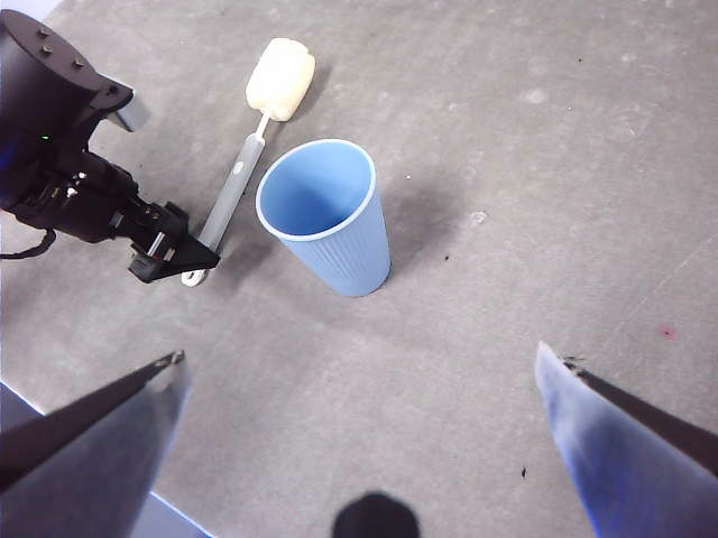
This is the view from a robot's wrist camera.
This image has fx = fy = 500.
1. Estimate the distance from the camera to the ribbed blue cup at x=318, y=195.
378 mm
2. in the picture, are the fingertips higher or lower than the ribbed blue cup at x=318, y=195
Lower
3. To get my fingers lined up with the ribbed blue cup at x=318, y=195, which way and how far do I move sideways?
Left by 37 mm
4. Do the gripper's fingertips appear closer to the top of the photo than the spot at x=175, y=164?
No
